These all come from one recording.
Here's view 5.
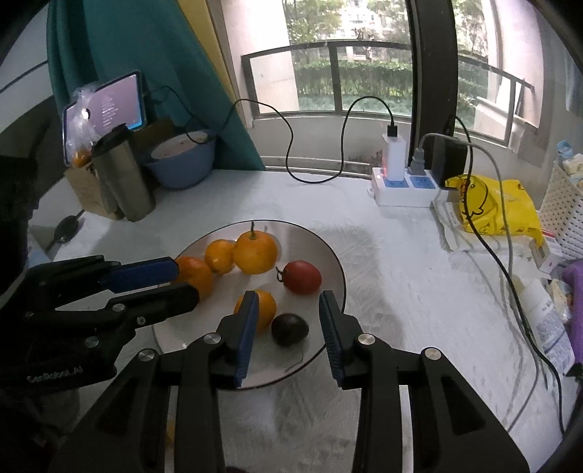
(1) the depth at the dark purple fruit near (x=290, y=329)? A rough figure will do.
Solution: 16 centimeters
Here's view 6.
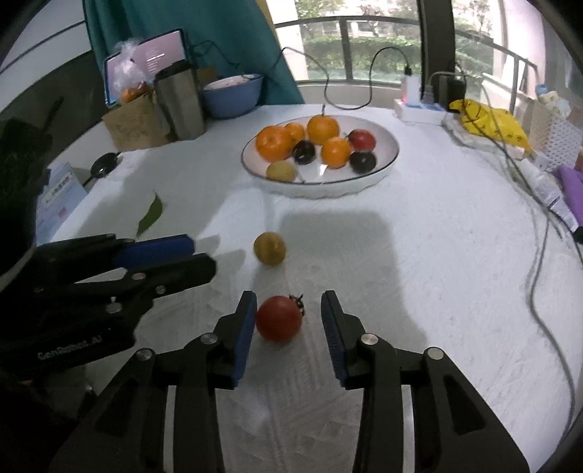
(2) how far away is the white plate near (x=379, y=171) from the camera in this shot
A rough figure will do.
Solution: 18 centimeters
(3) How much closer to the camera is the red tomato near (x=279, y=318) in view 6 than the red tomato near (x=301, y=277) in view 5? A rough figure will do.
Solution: 7 centimeters
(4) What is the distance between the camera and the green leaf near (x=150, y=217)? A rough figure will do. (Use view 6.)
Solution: 24 centimeters
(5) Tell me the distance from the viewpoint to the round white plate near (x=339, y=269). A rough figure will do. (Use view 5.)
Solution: 19 centimeters
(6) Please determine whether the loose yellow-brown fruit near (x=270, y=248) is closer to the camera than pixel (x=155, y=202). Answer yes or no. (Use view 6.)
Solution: Yes
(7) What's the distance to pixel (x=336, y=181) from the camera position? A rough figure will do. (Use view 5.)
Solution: 35 centimeters
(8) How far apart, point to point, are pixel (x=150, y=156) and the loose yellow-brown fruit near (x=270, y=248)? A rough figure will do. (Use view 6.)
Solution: 41 centimeters
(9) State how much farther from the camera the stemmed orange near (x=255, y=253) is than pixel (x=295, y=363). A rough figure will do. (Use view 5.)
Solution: 6 centimeters
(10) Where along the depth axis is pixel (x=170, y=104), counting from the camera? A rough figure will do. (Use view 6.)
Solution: 33 centimeters
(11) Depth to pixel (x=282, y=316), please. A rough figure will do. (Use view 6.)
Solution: 12 centimeters
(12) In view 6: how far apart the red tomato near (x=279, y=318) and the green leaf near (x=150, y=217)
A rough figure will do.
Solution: 22 centimeters
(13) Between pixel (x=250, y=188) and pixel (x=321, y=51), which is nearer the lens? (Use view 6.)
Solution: Pixel (x=250, y=188)
